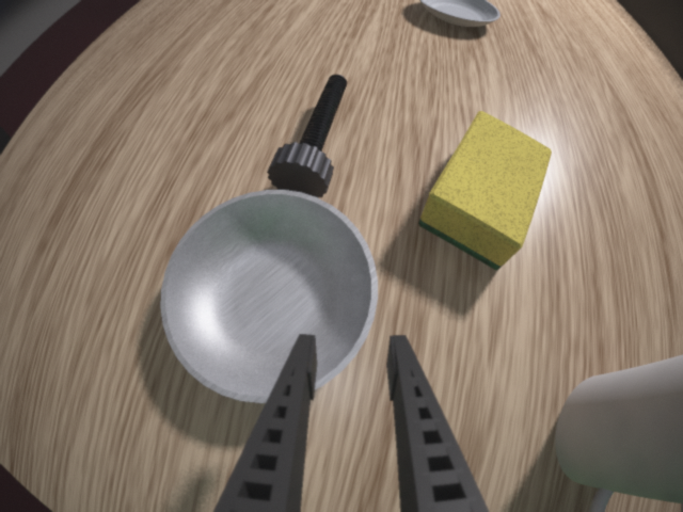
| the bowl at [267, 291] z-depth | 185 mm. |
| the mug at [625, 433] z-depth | 95 mm. |
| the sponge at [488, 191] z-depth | 175 mm. |
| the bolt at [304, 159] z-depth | 182 mm. |
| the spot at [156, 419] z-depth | 157 mm. |
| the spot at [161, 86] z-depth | 276 mm. |
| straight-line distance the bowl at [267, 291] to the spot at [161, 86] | 254 mm. |
